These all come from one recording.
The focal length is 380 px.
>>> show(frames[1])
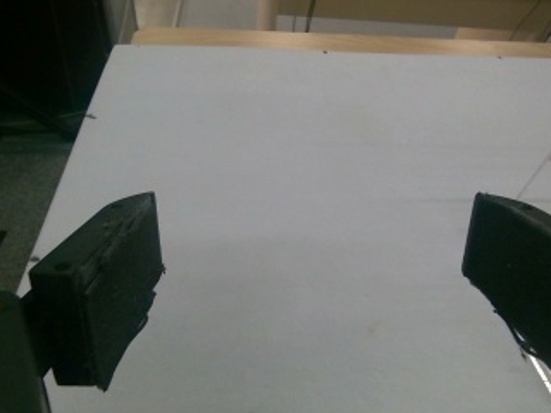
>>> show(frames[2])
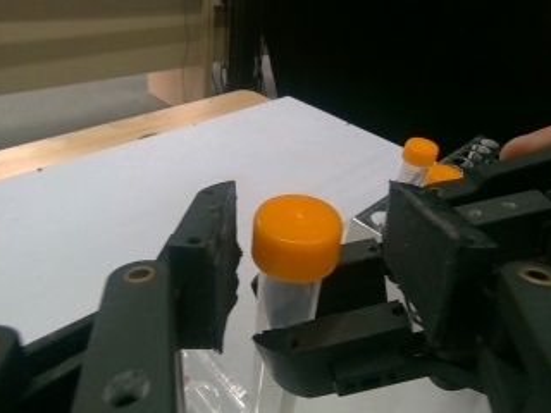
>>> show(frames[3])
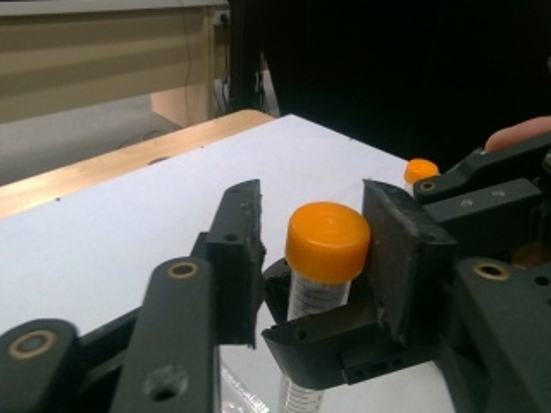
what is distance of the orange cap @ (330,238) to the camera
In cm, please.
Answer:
The orange cap @ (330,238) appears at a camera distance of 9.2 centimetres.
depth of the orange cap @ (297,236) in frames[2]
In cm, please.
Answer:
The orange cap @ (297,236) in frames[2] lies at roughly 8.5 centimetres from the camera.
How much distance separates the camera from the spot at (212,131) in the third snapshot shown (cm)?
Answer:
Relative to the camera, the spot at (212,131) in the third snapshot shown sits at a depth of 62.8 centimetres.
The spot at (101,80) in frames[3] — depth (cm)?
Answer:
The distance between the lens and the spot at (101,80) in frames[3] is 150.1 centimetres.
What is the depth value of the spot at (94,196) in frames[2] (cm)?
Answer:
From where the picture was taken, the spot at (94,196) in frames[2] is about 36.6 centimetres away.
